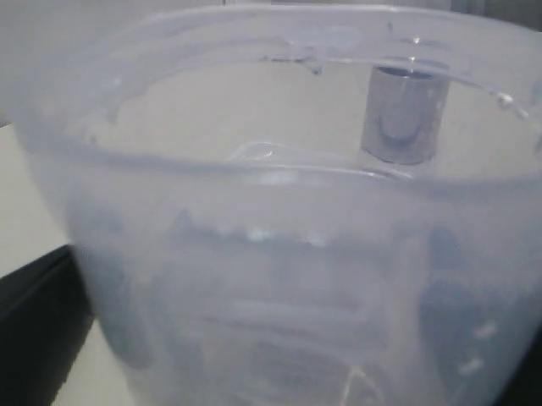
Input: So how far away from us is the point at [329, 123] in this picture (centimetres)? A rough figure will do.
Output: 44 centimetres
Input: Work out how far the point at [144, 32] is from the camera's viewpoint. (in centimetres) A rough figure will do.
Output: 60 centimetres
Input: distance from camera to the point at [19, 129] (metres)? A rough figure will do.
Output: 0.43 metres
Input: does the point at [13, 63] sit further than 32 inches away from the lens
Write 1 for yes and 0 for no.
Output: 0
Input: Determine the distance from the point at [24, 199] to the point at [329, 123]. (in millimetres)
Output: 290 millimetres
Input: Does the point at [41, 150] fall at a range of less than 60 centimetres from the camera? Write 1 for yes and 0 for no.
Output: 1
